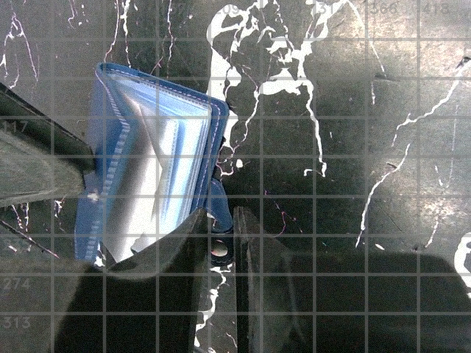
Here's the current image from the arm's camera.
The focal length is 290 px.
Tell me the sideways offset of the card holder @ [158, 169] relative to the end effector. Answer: left by 3.2 centimeters
